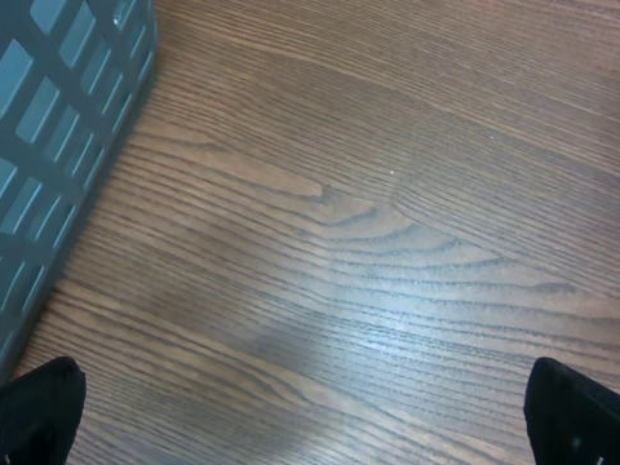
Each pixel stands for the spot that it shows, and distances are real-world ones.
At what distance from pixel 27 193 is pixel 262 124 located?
16.2cm

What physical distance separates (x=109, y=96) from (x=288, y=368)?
0.618ft

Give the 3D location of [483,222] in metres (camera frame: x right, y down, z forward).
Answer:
(0.122, -0.007, 0.297)

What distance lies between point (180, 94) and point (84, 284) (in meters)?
0.146

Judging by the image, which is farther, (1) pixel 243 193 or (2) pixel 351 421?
(1) pixel 243 193

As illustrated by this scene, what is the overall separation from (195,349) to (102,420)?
0.068 meters

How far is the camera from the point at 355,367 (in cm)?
26.8

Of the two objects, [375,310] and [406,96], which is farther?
[406,96]

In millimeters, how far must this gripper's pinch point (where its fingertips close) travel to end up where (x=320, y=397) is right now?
182

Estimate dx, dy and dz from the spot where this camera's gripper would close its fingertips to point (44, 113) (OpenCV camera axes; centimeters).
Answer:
(-10.4, -8.3, 7.2)

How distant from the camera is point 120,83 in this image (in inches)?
8.81

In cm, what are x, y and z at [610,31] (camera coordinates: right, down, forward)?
(24.0, -16.1, 34.0)

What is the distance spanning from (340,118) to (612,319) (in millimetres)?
234

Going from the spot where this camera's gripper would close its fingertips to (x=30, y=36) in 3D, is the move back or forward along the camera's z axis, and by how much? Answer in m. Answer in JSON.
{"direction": "forward", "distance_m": 0.049}

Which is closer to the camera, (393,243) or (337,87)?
(393,243)

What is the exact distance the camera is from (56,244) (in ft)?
0.727

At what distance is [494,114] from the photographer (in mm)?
316

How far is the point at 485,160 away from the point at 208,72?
0.691 feet

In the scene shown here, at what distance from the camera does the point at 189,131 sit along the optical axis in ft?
0.959

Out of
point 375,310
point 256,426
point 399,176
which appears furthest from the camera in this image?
point 399,176

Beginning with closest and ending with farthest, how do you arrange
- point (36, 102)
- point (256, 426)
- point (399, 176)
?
point (36, 102) < point (256, 426) < point (399, 176)

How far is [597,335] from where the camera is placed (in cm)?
28.7

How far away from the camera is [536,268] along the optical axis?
29.3 cm

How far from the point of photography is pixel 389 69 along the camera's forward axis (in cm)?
31.6

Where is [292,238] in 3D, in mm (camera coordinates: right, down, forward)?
(-12, 4, 283)

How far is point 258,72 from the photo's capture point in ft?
1.006

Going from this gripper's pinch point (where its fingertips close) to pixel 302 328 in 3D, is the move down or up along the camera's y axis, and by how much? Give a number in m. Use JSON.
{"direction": "down", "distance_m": 0.028}
